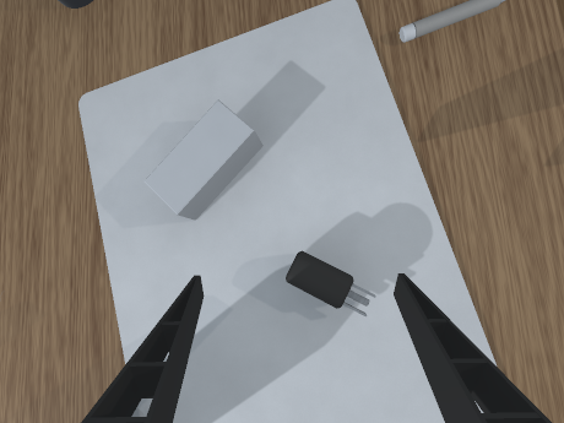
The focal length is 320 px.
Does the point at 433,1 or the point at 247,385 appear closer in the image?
the point at 247,385

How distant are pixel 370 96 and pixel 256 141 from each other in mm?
90

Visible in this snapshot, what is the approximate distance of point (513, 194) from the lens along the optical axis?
212 mm

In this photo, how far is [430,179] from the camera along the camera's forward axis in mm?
221

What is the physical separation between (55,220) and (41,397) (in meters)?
0.136

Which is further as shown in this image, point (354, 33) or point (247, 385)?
point (354, 33)

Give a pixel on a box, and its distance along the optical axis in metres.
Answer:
(205, 162), 0.211 metres

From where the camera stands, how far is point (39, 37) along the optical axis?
29.0cm

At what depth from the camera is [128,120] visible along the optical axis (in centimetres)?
26.0

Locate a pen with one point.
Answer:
(456,14)

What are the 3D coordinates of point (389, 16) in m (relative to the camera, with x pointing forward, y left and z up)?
(0.244, -0.082, 0.149)

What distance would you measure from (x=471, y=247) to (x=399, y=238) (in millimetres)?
46

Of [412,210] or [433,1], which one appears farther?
[433,1]

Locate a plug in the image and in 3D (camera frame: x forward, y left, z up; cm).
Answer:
[324, 282], at (19.3, -2.6, -4.3)

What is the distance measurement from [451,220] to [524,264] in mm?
51

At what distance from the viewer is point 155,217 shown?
244 mm

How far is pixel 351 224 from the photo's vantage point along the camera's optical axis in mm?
222

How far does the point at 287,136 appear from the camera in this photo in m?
0.239

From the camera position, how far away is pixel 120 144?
0.847 ft

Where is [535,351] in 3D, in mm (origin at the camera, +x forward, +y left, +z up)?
(197, -156, -86)
